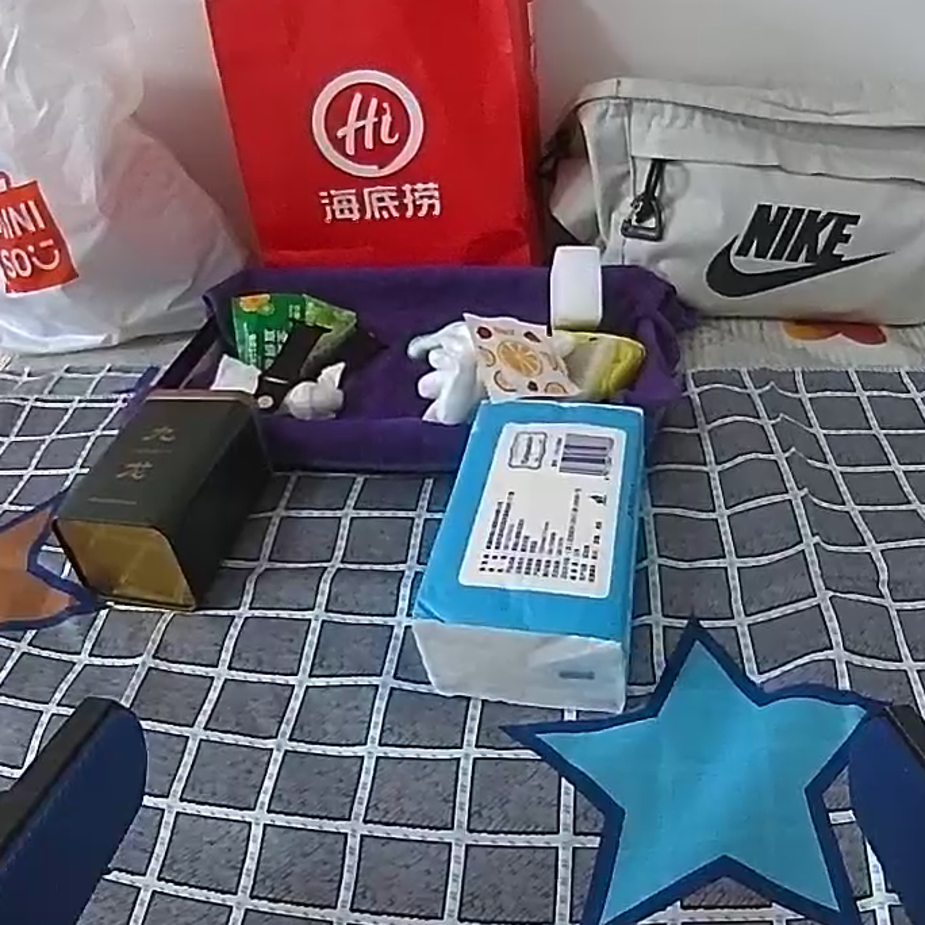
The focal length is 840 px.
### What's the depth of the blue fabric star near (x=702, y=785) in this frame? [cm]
32.1 centimetres

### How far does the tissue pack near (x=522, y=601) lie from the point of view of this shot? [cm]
34.2 centimetres

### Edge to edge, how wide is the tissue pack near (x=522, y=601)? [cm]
9.0 centimetres

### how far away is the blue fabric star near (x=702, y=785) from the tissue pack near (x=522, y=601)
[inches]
4.3 inches

